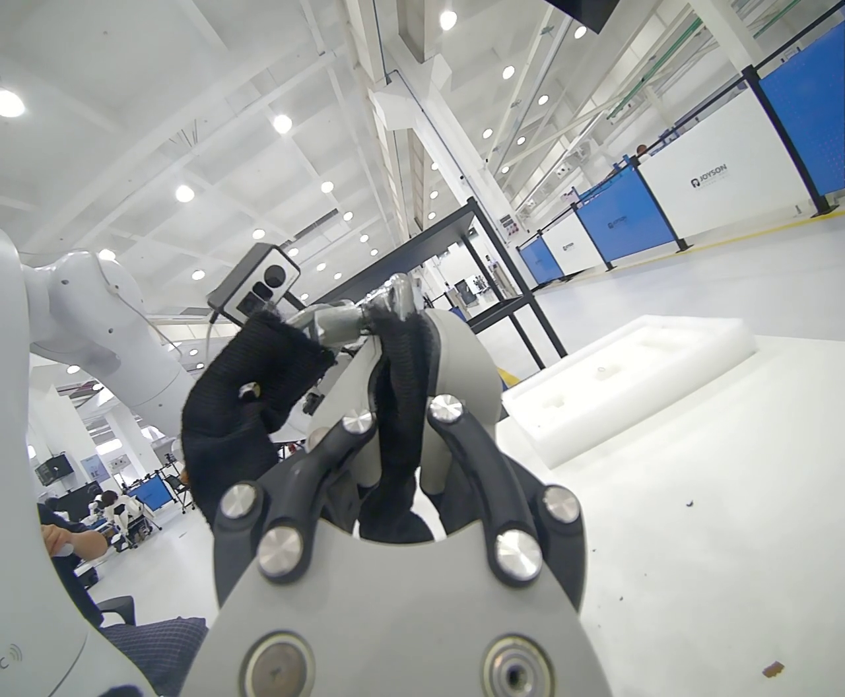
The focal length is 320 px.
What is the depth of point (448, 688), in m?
0.051
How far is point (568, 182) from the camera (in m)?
5.924
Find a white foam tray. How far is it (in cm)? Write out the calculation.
Pixel: (599, 391)
Edges: (524, 432), (729, 318)
Size in the image = sqrt((729 - 524)^2 + (432 - 318)^2) = 235 px
Physical size ≈ 30.0 cm
Distance from the camera = focal length * physical size / size in the image = 320 * 30.0 / 235 = 40.9 cm
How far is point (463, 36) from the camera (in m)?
3.905
